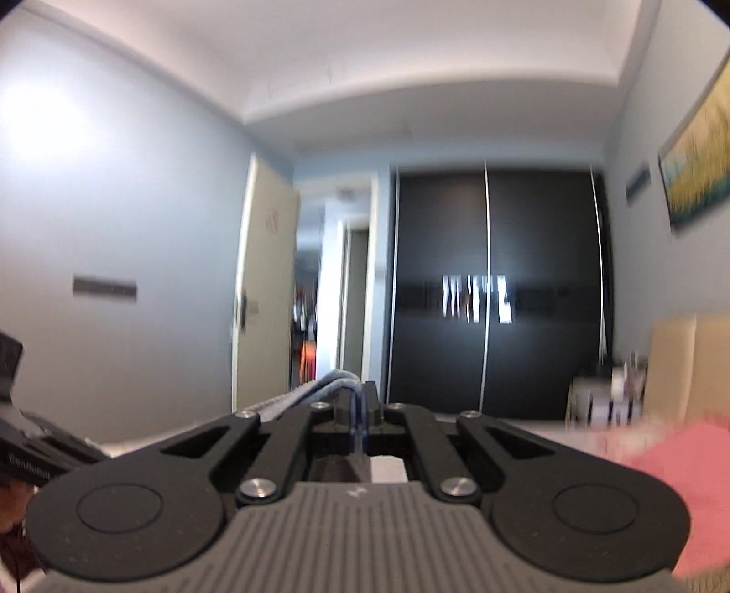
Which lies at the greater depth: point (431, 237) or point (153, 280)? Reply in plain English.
Point (431, 237) sits farther back.
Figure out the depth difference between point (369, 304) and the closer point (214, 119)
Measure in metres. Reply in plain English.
It's 0.66 metres farther away.
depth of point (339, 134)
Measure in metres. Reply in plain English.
It's 2.51 metres away.
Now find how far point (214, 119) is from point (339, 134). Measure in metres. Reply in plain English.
Straight line: 1.00 metres.
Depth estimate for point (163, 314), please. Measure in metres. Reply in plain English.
Roughly 1.79 metres.
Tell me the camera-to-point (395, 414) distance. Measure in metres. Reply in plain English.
Maybe 0.10 metres.
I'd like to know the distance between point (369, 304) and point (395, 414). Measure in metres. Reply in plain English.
Straight line: 2.63 metres.
